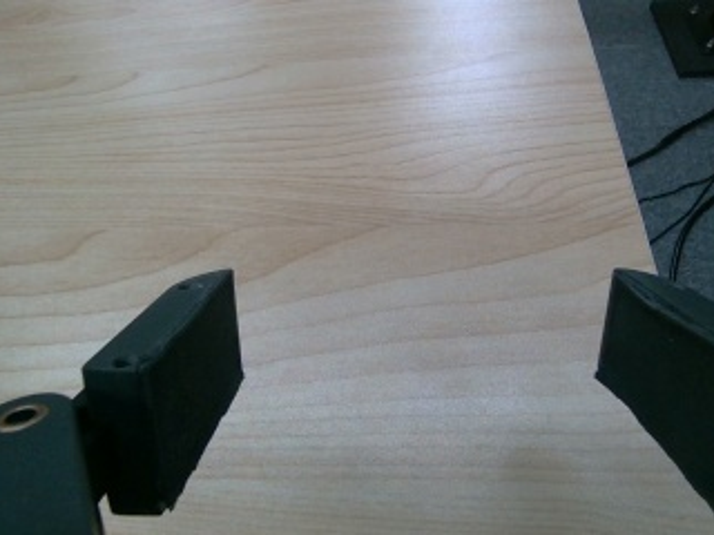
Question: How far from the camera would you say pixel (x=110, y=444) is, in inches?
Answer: 2.7 inches.

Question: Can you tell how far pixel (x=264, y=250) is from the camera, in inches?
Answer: 6.9 inches.

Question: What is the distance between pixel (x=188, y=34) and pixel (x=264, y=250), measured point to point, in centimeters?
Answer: 15.1 centimeters.

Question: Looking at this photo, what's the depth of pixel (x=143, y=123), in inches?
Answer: 8.8 inches.

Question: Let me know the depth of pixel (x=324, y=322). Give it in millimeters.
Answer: 158 millimeters.

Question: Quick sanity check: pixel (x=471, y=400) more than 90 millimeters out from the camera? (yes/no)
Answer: Yes.

